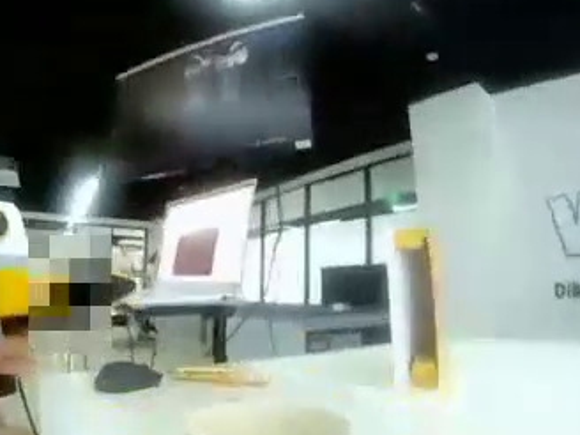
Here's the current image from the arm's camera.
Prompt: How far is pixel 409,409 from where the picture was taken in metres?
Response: 0.37 metres

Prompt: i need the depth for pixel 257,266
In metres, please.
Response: 5.54 metres

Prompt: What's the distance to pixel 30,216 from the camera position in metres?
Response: 4.41 metres

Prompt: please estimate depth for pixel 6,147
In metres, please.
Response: 3.42 metres

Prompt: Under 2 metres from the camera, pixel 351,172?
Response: no

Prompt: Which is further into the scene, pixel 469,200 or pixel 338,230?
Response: pixel 338,230

